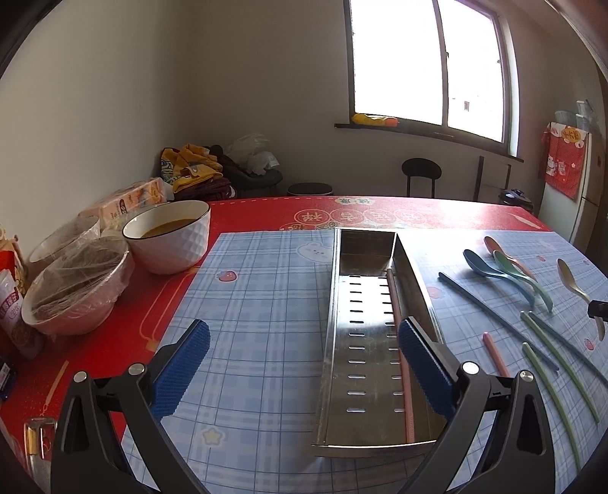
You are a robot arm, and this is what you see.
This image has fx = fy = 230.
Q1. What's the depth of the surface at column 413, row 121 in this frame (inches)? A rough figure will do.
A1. 46

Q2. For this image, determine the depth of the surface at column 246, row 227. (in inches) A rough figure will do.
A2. 17

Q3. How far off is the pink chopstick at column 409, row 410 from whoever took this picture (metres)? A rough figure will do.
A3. 0.14

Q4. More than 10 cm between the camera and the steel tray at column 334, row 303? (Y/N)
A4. Y

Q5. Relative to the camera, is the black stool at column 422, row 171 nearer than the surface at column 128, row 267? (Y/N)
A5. N

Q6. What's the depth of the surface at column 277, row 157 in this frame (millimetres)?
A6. 1185

